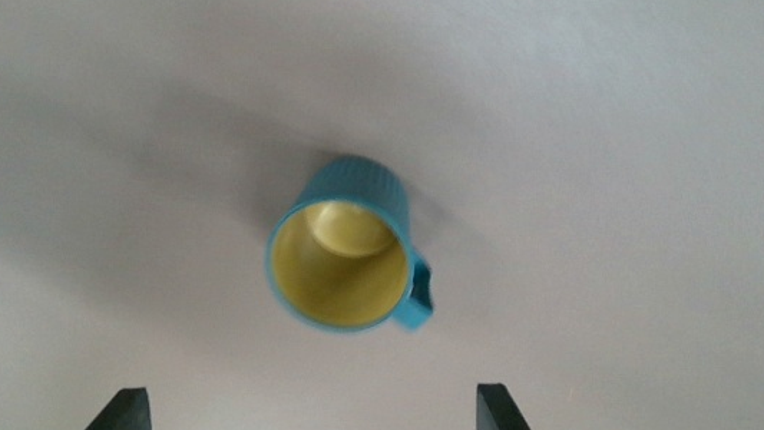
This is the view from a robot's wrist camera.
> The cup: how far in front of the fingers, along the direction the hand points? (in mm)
Around 212 mm.
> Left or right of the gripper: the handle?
Right.
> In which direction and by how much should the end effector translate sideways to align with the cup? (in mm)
Right by 9 mm.
